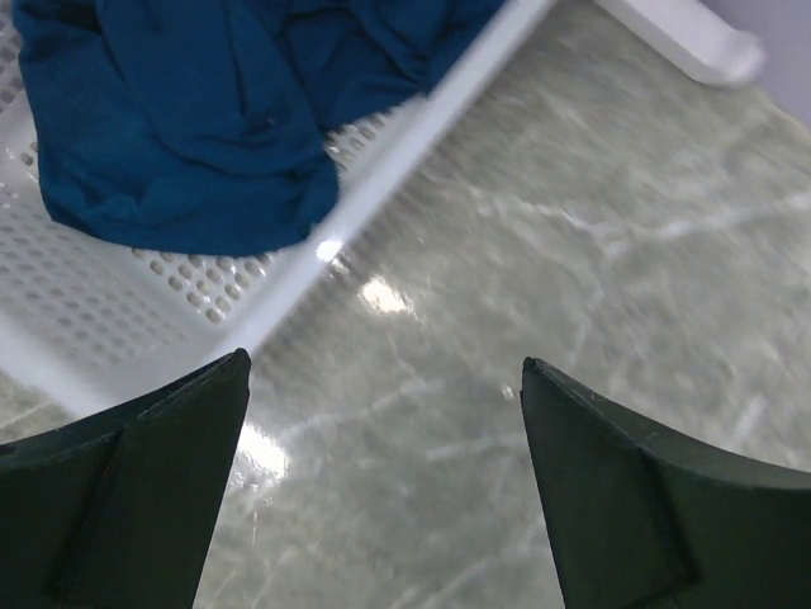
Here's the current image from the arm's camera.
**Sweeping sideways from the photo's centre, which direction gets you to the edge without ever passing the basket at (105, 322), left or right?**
Right

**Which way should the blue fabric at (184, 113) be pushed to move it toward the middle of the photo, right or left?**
Right

